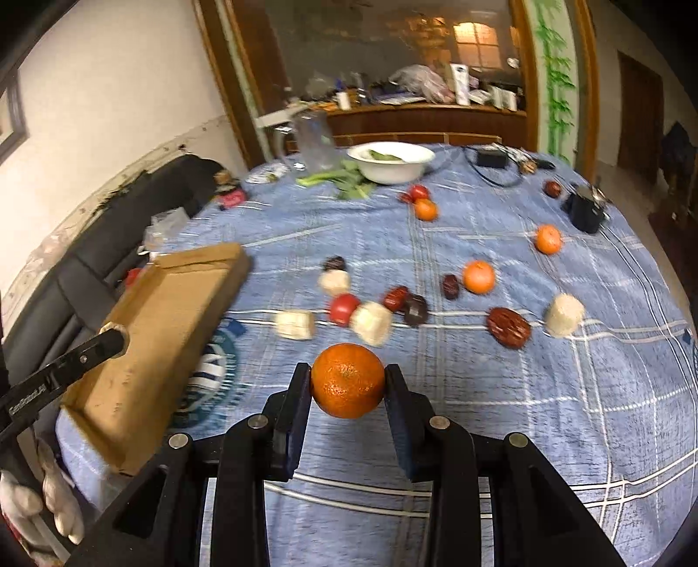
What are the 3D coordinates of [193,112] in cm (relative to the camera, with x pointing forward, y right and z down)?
(114.4, -92.8, -116.1)

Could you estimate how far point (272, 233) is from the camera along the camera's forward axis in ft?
1.289

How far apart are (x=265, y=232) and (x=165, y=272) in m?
0.200

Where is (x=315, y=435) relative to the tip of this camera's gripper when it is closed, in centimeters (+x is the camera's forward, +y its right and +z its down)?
(5.2, -2.3, 6.3)

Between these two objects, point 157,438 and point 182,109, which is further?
point 182,109

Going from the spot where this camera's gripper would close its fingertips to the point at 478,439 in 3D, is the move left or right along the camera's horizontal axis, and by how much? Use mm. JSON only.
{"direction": "right", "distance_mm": 42}

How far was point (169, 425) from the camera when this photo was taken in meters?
0.202

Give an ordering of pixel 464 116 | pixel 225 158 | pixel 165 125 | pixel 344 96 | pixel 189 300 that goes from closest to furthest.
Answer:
pixel 189 300
pixel 464 116
pixel 344 96
pixel 165 125
pixel 225 158

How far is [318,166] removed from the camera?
1.655 feet

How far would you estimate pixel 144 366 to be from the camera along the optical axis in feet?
0.836

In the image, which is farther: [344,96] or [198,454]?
[344,96]

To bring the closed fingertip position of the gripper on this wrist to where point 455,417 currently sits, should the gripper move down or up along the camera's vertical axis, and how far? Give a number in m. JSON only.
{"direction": "down", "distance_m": 0.047}

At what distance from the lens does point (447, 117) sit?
732mm

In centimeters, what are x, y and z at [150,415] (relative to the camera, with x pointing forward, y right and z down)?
(17.5, -17.2, 10.1)

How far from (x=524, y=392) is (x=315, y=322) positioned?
0.649ft

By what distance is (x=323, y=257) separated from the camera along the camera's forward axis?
1.074ft

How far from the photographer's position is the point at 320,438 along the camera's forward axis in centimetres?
17.8

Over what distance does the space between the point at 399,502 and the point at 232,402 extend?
6.29 inches

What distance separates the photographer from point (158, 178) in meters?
0.998

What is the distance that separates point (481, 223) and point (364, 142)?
830mm

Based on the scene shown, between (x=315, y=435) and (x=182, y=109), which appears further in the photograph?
(x=182, y=109)

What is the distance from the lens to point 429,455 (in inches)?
2.64

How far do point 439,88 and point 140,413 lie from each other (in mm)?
1147

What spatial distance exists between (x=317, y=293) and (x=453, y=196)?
0.880ft

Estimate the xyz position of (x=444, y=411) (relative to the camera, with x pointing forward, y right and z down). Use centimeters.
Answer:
(17.3, 7.2, 8.0)

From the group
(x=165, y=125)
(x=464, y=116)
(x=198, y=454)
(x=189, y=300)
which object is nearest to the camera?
(x=198, y=454)

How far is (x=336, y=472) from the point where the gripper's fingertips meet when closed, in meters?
0.087
